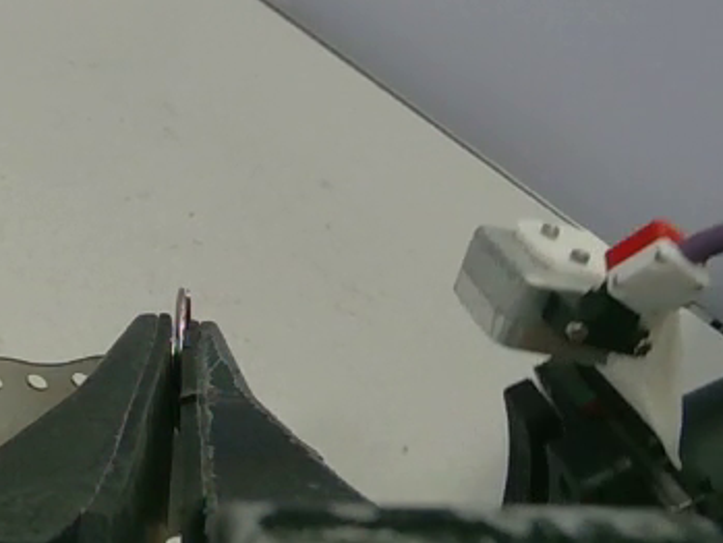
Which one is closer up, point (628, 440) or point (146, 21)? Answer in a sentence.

Of point (628, 440) and point (146, 21), nearest the camera position is point (628, 440).

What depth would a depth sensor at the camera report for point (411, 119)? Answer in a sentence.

The distance from the camera to point (411, 119) is 85.1 cm.

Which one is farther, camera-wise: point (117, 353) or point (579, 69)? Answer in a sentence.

Comparing point (579, 69) and point (117, 353), the more distant object is point (579, 69).

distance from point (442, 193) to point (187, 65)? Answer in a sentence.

A straight line from point (442, 193) to point (187, 65) would be 24.9 cm long.

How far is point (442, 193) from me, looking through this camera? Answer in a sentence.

In this image, the depth of point (442, 193) is roughly 77.2 cm.

